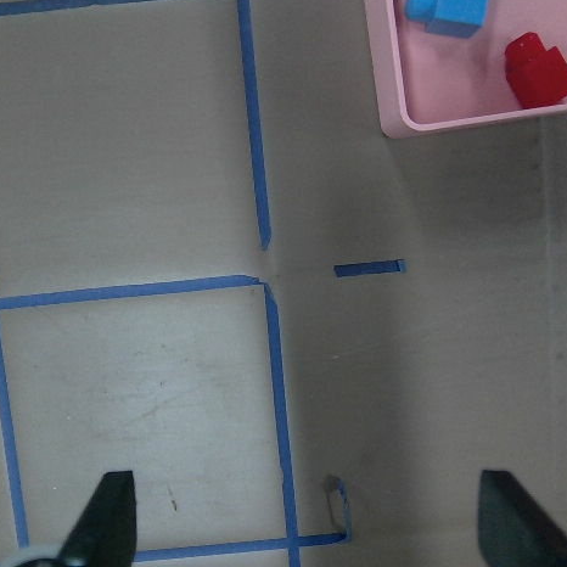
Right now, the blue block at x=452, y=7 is 39.2 cm from the gripper tips.
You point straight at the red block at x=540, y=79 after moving 19.5 cm right and 17.7 cm up.
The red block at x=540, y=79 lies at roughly 43.3 cm from the camera.
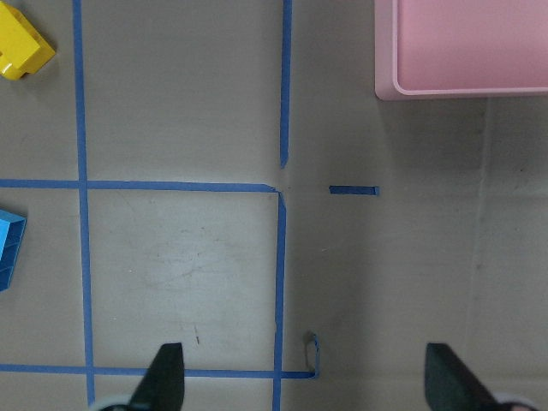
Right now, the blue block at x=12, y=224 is 43.5 cm from the gripper tips.
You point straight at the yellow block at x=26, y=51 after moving 28.5 cm left and 19.4 cm up.
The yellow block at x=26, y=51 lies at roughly 42.7 cm from the camera.
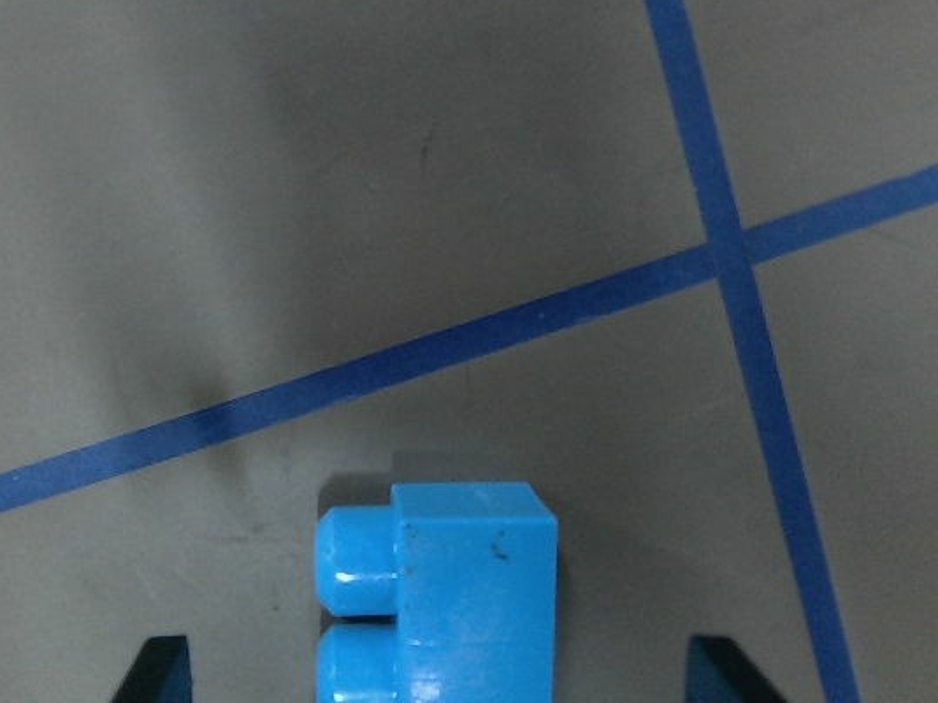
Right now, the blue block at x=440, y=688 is 4.1 cm from the gripper tips.
